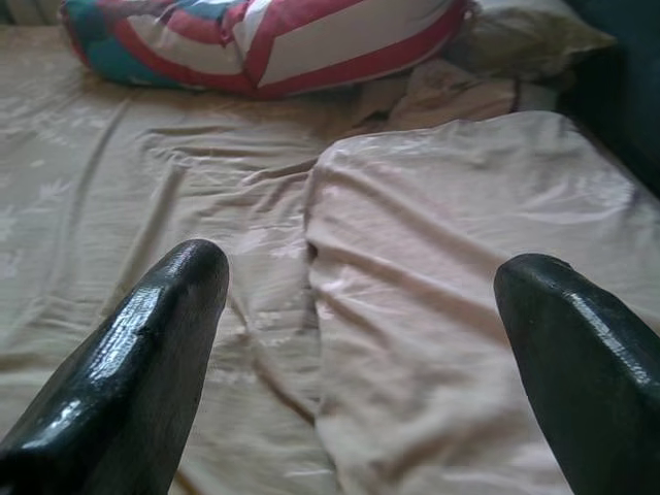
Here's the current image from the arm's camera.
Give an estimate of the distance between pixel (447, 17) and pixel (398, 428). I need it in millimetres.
Straight line: 609mm.
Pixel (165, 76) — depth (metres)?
I'd estimate 0.878m.
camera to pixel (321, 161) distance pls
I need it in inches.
22.4in or so.
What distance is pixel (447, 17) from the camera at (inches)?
About 25.1in.
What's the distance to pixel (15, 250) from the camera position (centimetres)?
That's 56.3cm.
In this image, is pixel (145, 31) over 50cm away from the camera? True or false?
True.
